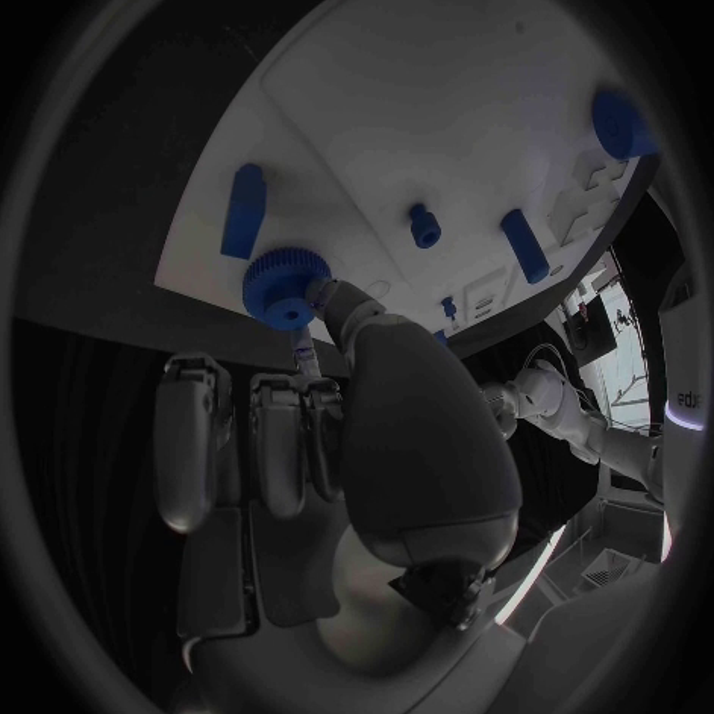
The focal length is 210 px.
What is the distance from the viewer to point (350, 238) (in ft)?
0.370

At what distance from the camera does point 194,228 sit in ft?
0.238

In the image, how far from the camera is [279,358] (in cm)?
25.0

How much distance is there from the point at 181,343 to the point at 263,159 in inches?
6.66

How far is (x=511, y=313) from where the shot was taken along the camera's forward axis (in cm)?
35.7

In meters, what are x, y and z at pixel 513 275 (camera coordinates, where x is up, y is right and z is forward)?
(0.076, 0.184, 0.193)

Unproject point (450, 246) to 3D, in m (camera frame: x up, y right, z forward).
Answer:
(0.057, 0.061, 0.116)

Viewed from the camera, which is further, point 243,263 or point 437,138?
point 243,263

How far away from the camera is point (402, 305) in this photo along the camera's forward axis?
206 mm

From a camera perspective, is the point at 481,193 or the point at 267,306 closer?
the point at 481,193

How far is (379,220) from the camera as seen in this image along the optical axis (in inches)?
3.49

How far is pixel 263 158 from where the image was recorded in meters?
0.061

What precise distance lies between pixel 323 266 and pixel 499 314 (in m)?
0.372

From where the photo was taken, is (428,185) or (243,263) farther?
(243,263)

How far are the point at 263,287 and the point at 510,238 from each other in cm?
15.3

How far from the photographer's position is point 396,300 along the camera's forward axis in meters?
0.195

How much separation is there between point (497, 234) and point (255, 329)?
0.682ft
